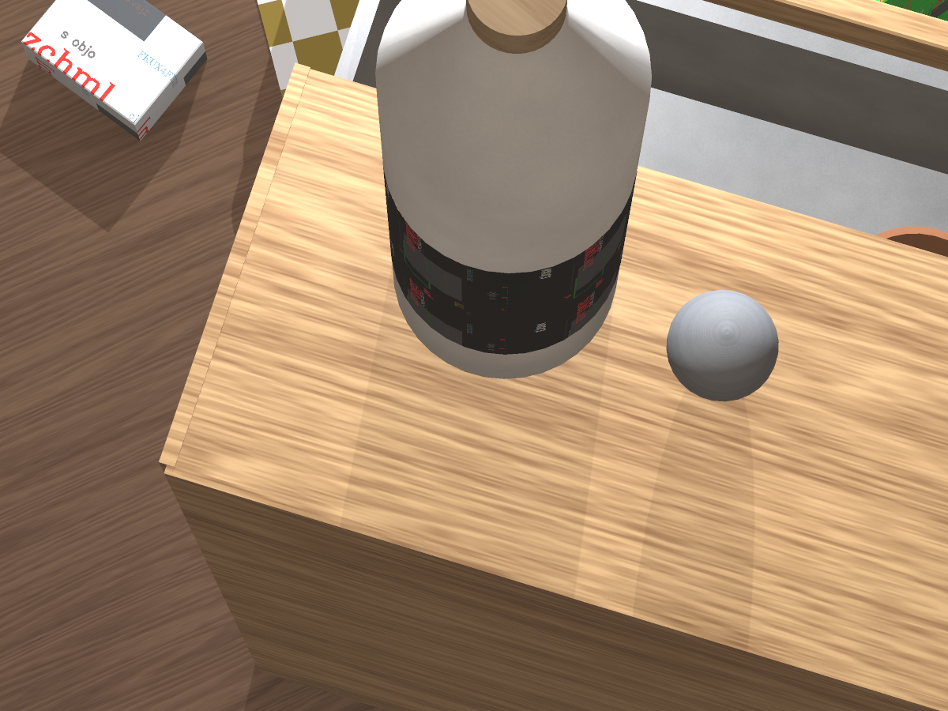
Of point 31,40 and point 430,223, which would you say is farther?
point 31,40

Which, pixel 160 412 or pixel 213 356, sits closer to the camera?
pixel 213 356

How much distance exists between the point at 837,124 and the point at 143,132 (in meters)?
0.57

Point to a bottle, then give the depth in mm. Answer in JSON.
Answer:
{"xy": [509, 172], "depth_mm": 949}

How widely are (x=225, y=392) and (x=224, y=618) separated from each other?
0.55 metres

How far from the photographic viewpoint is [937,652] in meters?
1.16

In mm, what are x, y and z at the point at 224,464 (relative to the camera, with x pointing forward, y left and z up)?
(1178, 96, -42)

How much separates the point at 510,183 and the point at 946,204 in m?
0.44

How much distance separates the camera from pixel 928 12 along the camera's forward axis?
1.67 metres

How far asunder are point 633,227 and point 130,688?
61.4cm

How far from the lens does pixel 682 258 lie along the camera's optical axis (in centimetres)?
119.8

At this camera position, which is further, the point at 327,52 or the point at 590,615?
the point at 327,52

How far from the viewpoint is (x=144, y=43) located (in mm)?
1765

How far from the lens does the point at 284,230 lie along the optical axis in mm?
1201

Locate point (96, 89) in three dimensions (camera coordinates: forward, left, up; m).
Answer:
(1.759, 0.217, 0.153)

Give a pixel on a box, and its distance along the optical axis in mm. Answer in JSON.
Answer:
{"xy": [116, 57], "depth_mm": 1763}

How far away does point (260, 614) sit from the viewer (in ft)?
4.86

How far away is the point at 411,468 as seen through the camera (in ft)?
3.87

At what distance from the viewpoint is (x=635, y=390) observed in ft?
3.89
